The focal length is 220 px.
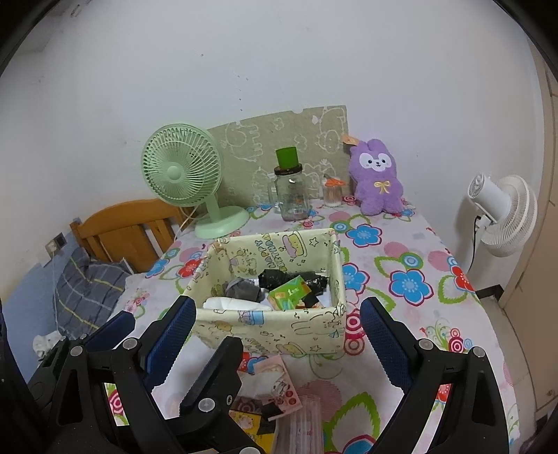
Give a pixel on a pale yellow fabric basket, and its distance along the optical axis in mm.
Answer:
(279, 332), 217 mm

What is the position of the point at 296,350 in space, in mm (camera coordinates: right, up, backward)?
(24, -137, -239)

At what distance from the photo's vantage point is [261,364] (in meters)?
0.247

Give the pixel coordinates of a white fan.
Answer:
(502,213)

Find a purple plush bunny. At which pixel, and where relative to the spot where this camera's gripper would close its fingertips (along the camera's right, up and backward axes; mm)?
(377, 178), offset (251, 190, -358)

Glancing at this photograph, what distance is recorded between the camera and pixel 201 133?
1.334 feet

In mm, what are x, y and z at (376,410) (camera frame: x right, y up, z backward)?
(110, -190, -163)

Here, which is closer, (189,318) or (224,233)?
(189,318)

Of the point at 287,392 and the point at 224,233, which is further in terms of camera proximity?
the point at 224,233

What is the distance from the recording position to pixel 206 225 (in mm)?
606

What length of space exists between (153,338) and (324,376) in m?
0.223

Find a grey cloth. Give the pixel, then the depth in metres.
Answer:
[242, 290], 0.319 metres

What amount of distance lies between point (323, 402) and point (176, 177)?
1.634 feet

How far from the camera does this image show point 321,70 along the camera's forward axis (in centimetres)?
45.6

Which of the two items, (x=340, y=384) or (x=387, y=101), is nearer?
(x=340, y=384)

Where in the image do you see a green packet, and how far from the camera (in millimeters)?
[289, 292], 279 millimeters

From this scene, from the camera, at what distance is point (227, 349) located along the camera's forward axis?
9.5cm

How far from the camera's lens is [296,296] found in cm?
27.6

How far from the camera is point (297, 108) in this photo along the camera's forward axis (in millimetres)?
532

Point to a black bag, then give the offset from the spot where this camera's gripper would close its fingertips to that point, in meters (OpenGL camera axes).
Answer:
(279, 278), offset (0.002, -0.020, -0.180)

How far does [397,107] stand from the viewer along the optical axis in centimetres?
47.5

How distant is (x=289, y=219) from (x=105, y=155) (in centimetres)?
83.0

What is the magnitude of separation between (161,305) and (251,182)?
0.460 meters
